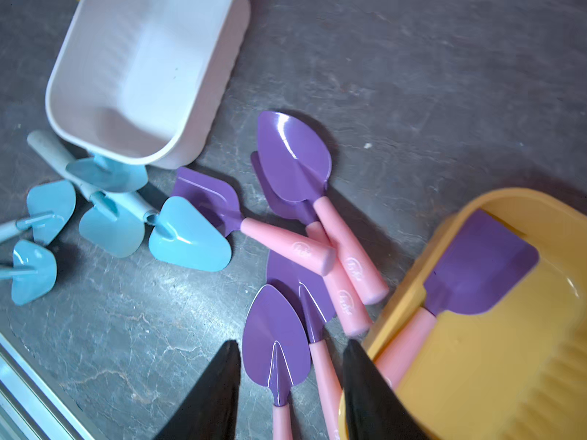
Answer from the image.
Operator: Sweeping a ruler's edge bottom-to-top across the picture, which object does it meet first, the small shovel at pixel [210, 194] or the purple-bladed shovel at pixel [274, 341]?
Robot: the purple-bladed shovel
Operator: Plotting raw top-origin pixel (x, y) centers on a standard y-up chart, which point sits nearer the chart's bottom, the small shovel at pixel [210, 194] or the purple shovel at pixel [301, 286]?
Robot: the small shovel
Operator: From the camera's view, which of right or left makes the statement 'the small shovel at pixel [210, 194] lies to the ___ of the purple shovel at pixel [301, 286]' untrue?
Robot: right
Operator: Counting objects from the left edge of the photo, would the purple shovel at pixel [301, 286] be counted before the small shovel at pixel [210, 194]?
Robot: no
